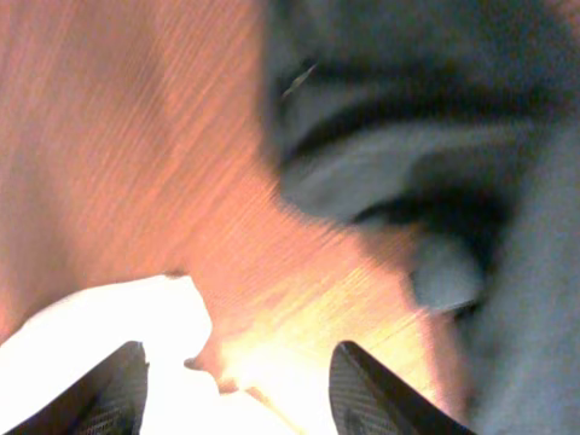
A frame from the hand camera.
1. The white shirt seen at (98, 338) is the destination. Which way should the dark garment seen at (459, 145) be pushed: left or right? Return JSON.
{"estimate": "left"}
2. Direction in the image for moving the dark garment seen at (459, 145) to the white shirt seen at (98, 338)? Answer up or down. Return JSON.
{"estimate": "down"}
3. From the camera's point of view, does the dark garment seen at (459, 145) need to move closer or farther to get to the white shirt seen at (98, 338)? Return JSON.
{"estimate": "farther"}
